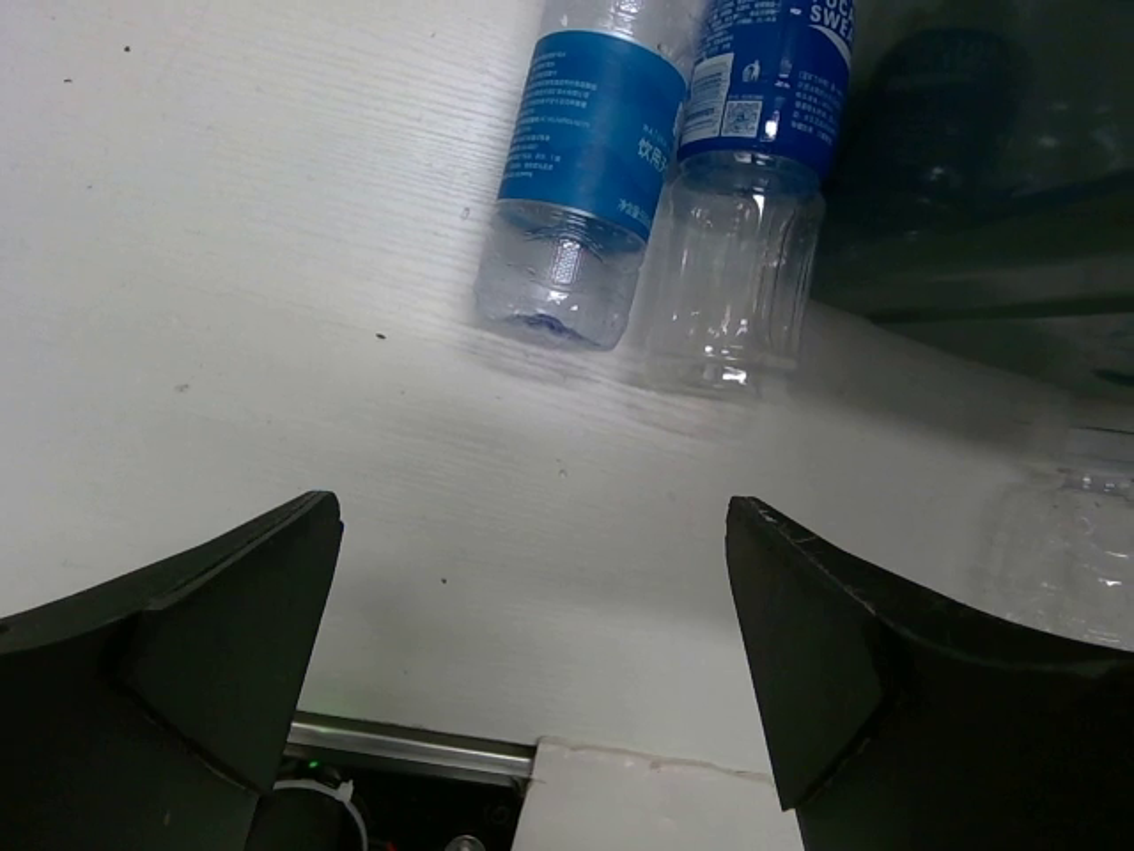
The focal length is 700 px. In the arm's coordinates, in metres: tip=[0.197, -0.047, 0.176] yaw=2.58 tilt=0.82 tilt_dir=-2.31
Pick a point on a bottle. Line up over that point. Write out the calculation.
Bottle: pixel (605, 93)
Going straight down, the gripper lands at: (478, 441)
Gap right in the picture ≈ 0.043 m
Gap up in the picture ≈ 0.130 m
Picture right, in the arm's axes = (cos(yaw), sin(yaw)) = (cos(2.58), sin(2.58)) = (-0.846, 0.533)
Picture up, in the arm's axes = (-sin(yaw), cos(yaw)) = (-0.533, -0.846)
Move = gap right × picture right + gap up × picture up = 0.043 × (-0.846, 0.533) + 0.130 × (-0.533, -0.846) = (-0.106, -0.087) m
Goal = tip + move = (0.197, -0.047) + (-0.106, -0.087) = (0.091, -0.134) m
Length of the move = √((-0.106)² + (-0.087)²) = 0.137 m
Already lined up (within 0.02 m)? 0.137 ≥ 0.02, so no
